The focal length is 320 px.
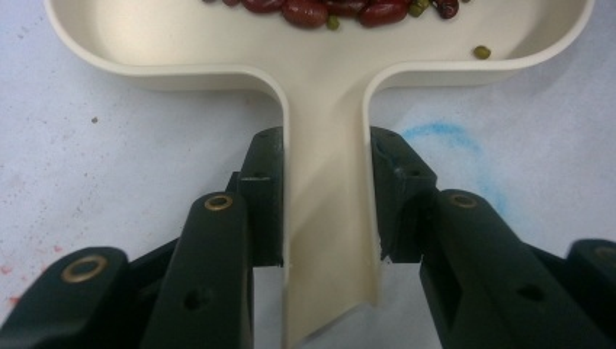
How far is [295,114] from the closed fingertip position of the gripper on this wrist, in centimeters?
1.8

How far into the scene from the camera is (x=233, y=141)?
11.6 centimetres

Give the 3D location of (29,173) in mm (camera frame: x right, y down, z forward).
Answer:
(-103, 0, 116)

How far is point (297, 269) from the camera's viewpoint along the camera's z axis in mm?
93

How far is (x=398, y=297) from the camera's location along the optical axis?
0.356 feet

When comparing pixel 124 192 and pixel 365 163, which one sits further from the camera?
pixel 124 192

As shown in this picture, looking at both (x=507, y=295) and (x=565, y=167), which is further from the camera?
(x=565, y=167)

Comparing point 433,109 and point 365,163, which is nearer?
point 365,163

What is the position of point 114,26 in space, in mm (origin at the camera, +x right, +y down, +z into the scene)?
(-68, -51, 109)

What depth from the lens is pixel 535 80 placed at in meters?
0.116

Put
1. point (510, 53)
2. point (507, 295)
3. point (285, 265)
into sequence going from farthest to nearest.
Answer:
point (510, 53) > point (285, 265) > point (507, 295)

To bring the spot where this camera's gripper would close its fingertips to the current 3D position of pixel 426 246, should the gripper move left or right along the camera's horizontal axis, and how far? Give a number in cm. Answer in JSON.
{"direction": "right", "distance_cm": 2.3}

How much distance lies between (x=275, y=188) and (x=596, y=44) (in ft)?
0.441

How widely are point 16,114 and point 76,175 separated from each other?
3.4 cm

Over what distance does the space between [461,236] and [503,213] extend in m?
0.066

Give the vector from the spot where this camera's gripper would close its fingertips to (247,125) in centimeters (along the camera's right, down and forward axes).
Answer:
(-2.7, -1.3, 0.9)

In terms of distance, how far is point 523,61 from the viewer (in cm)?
9.0

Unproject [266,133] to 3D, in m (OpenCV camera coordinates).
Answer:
(-0.013, -0.013, 0.097)

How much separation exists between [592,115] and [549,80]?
0.020 meters

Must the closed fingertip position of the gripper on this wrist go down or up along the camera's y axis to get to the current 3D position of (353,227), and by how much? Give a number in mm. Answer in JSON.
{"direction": "down", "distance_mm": 21}

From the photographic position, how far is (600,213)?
0.111 m

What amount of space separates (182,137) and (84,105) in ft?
0.130

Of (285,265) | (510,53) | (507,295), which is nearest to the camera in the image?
(507,295)

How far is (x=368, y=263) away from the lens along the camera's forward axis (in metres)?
0.092

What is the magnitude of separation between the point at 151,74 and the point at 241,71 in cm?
2.6

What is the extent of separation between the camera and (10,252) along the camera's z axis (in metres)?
0.114

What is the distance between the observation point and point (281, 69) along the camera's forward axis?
0.352 ft
